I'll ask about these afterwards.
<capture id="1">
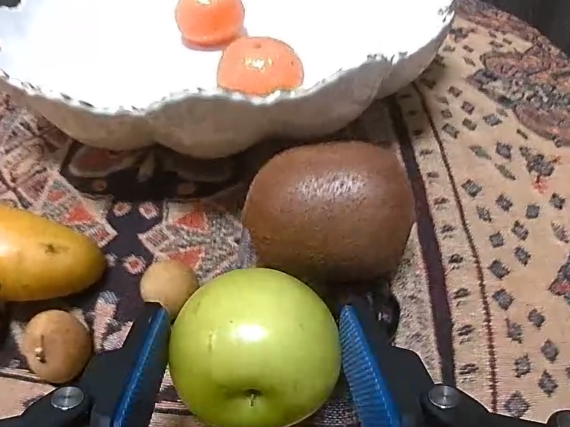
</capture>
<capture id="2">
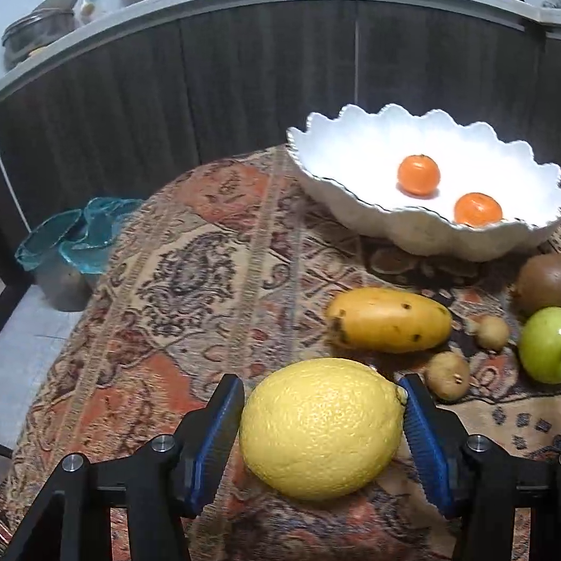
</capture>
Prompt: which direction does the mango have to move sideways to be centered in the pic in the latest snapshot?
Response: left

